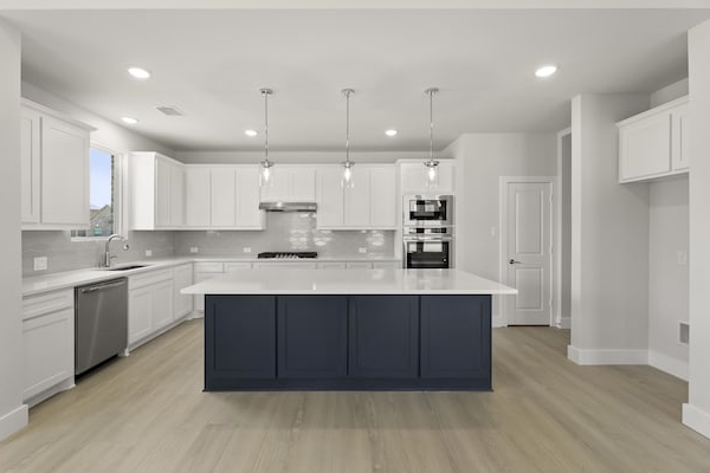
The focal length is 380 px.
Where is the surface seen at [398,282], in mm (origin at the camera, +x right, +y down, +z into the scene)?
(365, 386, 3272)

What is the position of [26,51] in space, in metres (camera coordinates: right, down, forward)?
(-2.45, -1.38, 2.76)

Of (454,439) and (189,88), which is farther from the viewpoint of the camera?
(189,88)

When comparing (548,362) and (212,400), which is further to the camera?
(548,362)

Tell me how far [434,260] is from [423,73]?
2872 millimetres

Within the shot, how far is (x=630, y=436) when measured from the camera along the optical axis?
2537mm

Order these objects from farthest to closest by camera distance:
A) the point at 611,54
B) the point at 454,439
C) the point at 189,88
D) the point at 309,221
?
the point at 309,221, the point at 189,88, the point at 611,54, the point at 454,439

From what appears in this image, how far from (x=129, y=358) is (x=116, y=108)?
2.68m

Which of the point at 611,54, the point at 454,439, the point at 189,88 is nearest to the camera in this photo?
the point at 454,439

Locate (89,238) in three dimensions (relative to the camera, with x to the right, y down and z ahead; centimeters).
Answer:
(-303, 2, 428)

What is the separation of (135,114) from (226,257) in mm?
2556

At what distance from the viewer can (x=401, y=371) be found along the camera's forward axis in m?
3.15

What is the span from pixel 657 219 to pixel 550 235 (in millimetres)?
1628

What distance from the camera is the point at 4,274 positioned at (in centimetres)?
236

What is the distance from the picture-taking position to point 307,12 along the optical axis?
2295 mm

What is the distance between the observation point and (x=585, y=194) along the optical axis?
3787 mm

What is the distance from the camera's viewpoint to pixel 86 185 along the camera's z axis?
3.58 metres

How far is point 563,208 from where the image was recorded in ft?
17.3

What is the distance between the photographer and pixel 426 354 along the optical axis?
3.15 m

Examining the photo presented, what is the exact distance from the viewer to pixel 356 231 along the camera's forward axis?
6377mm

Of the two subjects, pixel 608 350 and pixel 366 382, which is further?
pixel 608 350

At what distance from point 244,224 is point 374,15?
4256 mm

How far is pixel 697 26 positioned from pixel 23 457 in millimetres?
4952
